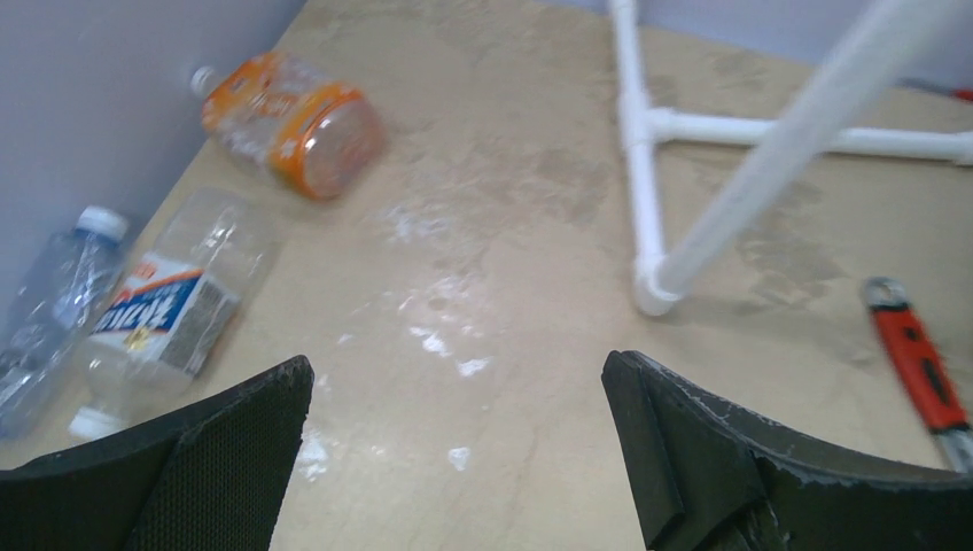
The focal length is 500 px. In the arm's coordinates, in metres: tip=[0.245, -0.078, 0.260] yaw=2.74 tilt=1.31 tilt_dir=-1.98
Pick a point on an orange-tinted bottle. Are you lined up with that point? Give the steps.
Orange-tinted bottle: pixel (293, 121)
Spot straight below the gripper: (473, 462)
Offset right in the picture ~ -0.157 m
Offset up in the picture ~ 0.259 m
Picture right, in the arm's axes = (cos(yaw), sin(yaw)) = (cos(2.74), sin(2.74)) = (-0.920, 0.391)
Picture up, in the arm's axes = (-sin(yaw), cos(yaw)) = (-0.391, -0.920)
Move = offset right * picture right + offset up * picture up = -0.157 * (-0.920, 0.391) + 0.259 * (-0.391, -0.920) = (0.043, -0.300) m
New position = tip + move = (0.245, -0.078) + (0.043, -0.300) = (0.288, -0.378) m
Length of the move = sqrt(0.043**2 + (-0.300)**2) = 0.303 m
Lined up (within 0.02 m)? 0.303 >= 0.02, so no
